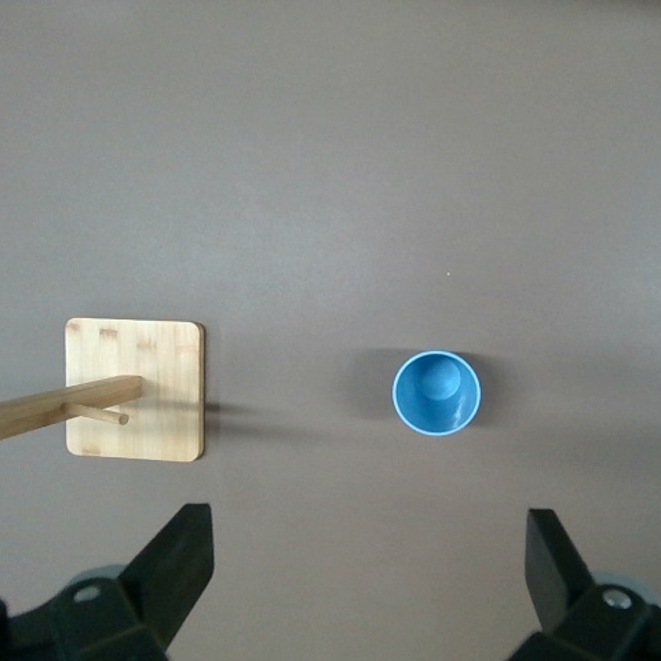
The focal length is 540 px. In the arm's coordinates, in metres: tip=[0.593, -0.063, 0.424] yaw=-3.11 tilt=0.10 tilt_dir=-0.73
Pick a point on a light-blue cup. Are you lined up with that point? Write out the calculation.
Light-blue cup: pixel (437, 391)
Spot straight below the gripper: (424, 386)
Gap right in the picture ≈ 0.015 m
Gap up in the picture ≈ -0.005 m
Picture right, in the arm's axes = (cos(yaw), sin(yaw)) = (cos(-3.11), sin(-3.11)) = (-1.000, -0.032)
Picture up, in the arm's axes = (-sin(yaw), cos(yaw)) = (0.032, -1.000)
Move = gap right × picture right + gap up × picture up = 0.015 × (-1.000, -0.032) + (-0.005) × (0.032, -1.000) = (-0.015, 0.005) m
New position = tip + move = (0.593, -0.063) + (-0.015, 0.005) = (0.578, -0.058) m
Length of the move = √((-0.015)² + 0.005²) = 0.016 m
Lined up (within 0.02 m)? 0.016 < 0.02, so yes
